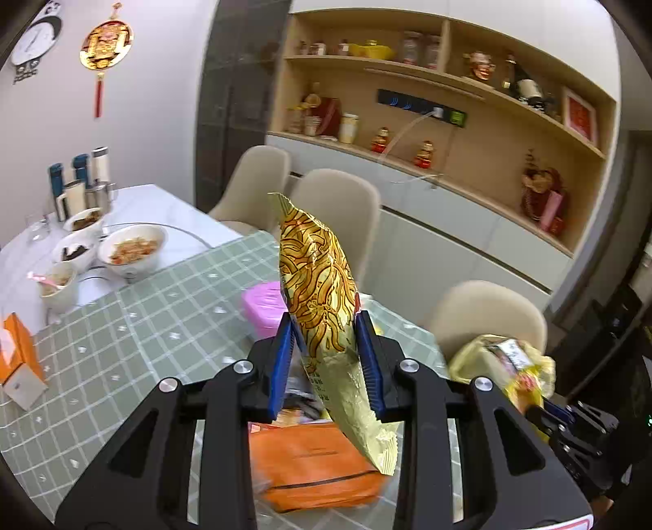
Question: Distance from camera to the gold noodle packet located at <318, 285>: does it exceed 8.9cm? Answer yes or no.
Answer: yes

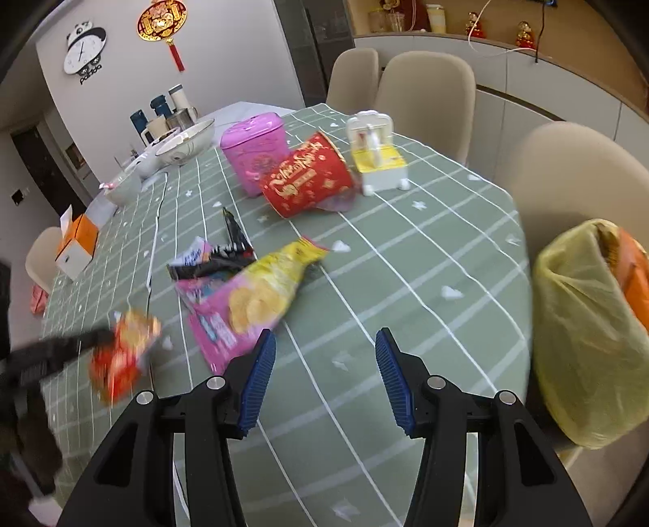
Question: Distance from camera to the pink tin located at <256, 150>: does it exceed 10cm? Answer yes or no.
Answer: yes

